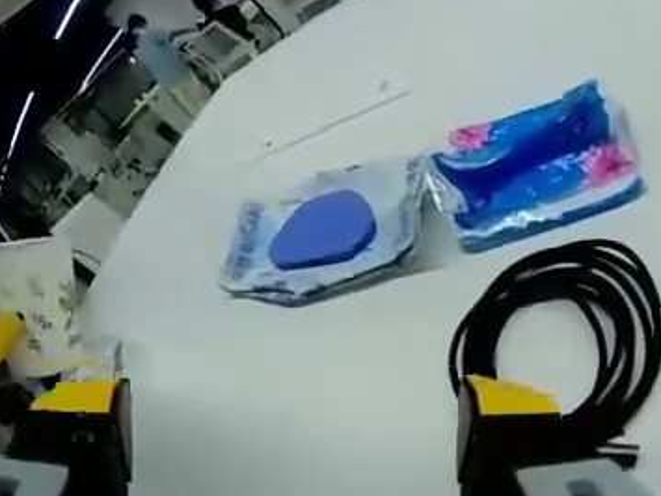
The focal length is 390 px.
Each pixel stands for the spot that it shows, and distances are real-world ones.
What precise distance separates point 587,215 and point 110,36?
5902mm

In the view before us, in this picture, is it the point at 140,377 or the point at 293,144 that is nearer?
the point at 140,377

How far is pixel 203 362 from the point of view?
0.34 m

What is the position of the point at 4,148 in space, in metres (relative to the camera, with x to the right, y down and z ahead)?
(-4.526, -1.283, 3.937)

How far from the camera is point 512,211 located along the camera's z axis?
227 mm

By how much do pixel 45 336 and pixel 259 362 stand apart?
0.544ft

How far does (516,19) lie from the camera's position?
349mm

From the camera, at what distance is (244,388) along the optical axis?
0.29 meters

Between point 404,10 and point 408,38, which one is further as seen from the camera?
point 404,10

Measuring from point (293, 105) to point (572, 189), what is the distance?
488mm

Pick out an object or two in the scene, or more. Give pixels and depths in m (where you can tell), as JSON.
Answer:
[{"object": "coiled black cable", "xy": [572, 330]}, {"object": "cup", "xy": [30, 299], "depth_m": 0.173}]

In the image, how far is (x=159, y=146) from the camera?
452.5 cm

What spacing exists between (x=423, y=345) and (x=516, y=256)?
0.08 m

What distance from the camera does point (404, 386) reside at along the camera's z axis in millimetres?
214

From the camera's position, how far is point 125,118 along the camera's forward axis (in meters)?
4.61

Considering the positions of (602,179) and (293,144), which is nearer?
(602,179)

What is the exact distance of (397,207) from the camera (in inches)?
11.30

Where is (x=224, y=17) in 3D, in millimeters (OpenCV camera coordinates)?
(-792, -1776, 2574)
